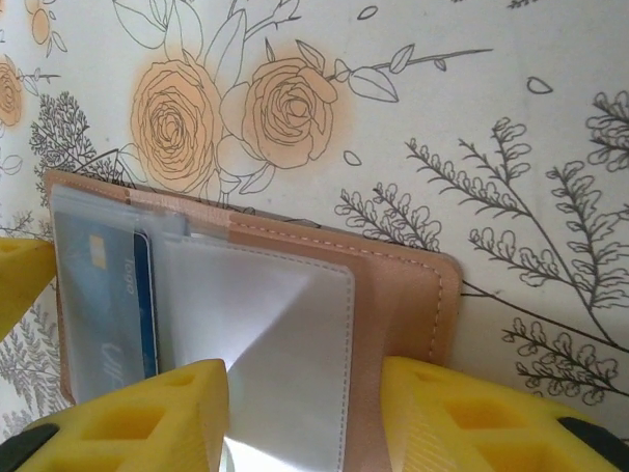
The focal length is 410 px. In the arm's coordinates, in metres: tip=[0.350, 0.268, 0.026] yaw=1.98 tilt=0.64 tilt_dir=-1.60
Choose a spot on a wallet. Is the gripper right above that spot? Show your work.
Wallet: pixel (298, 305)
Where the gripper would land: (326, 359)
Error right in the image ≈ -0.007 m
Error up in the image ≈ 0.013 m
Image right, in the arm's axes = (cos(yaw), sin(yaw)) = (cos(1.98), sin(1.98)) = (-0.398, 0.917)
Image up, in the arm's axes = (-sin(yaw), cos(yaw)) = (-0.917, -0.398)
Move = error right × image right + error up × image up = -0.007 × (-0.398, 0.917) + 0.013 × (-0.917, -0.398) = (-0.009, -0.012) m
Target = tip + move = (0.350, 0.268) + (-0.009, -0.012) = (0.341, 0.256) m
Length of the move = √((-0.009)² + (-0.012)²) = 0.015 m
Lined up (within 0.02 m)? 0.015 < 0.02, so yes
